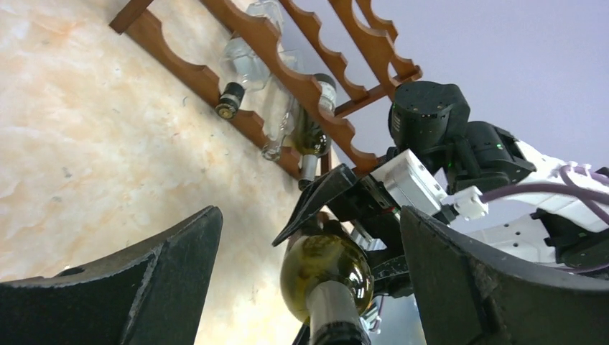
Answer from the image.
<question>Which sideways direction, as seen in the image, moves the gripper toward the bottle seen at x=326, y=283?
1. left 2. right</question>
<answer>2</answer>
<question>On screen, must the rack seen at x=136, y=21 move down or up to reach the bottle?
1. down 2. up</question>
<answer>1</answer>
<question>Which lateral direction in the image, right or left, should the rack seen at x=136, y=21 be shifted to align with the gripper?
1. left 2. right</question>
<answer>2</answer>
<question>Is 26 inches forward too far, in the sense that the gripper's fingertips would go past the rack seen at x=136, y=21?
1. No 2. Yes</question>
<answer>2</answer>
